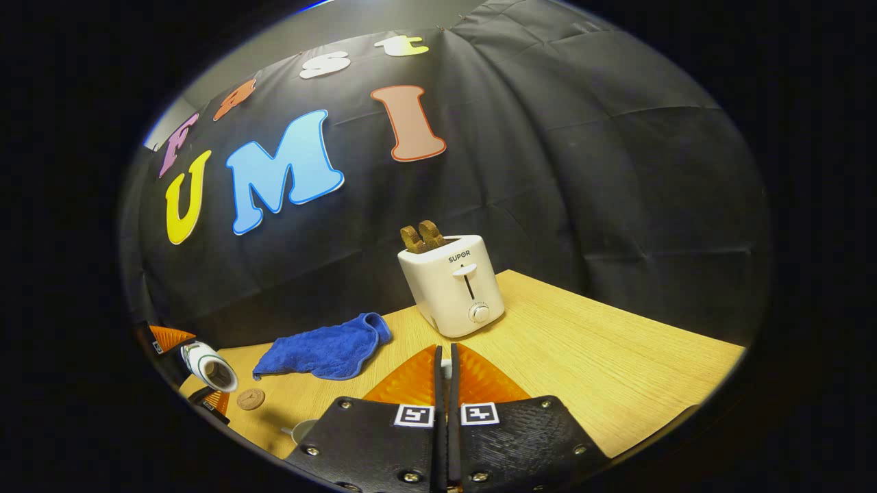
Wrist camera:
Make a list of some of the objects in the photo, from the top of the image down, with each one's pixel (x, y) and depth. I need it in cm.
blue letter M: [301, 149], 42.5 cm
white toaster: [453, 285], 30.9 cm
blue cloth: [338, 352], 33.5 cm

